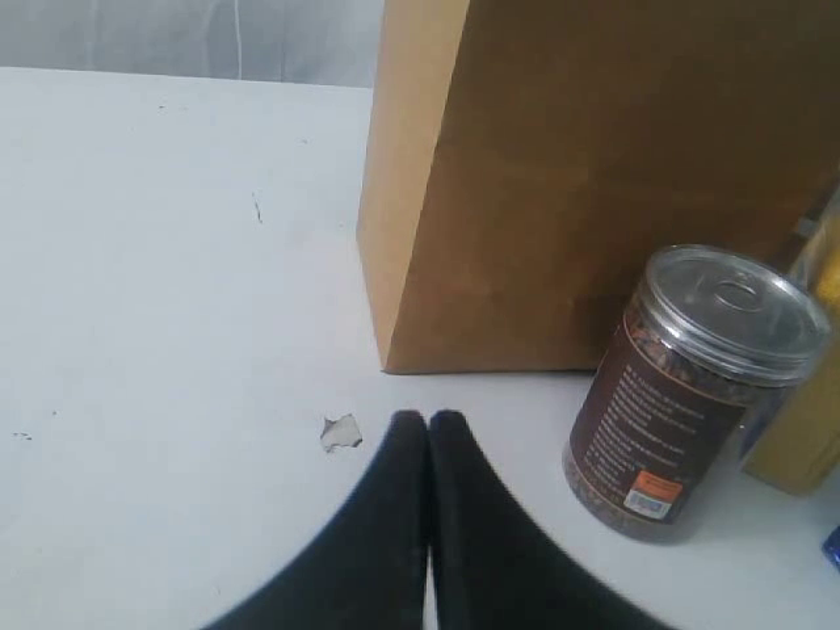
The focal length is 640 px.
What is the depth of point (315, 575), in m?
0.068
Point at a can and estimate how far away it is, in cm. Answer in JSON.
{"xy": [691, 387], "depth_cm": 25.4}
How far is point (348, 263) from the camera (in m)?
0.447
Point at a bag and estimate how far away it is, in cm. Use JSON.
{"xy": [591, 169], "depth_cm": 29.1}
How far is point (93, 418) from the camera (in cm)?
30.6
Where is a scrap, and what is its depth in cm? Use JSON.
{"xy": [340, 431], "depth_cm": 32.6}
